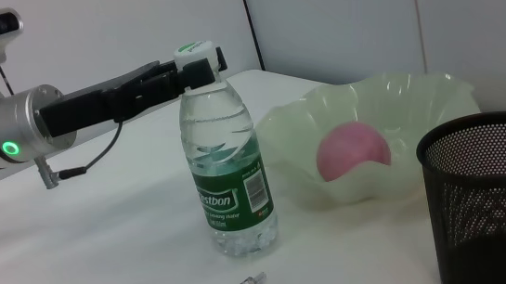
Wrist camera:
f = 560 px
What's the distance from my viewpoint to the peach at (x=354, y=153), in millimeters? Around 492 millimeters.
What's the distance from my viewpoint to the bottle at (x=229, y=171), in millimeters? Around 436 millimeters.
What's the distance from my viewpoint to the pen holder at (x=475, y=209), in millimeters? Around 318 millimeters.
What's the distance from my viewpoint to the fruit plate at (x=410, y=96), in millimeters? Around 592 millimeters.
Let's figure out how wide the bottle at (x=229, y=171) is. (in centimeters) Around 5.8 centimeters.
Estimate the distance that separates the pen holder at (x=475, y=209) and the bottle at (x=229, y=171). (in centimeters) Around 18.3 centimeters.
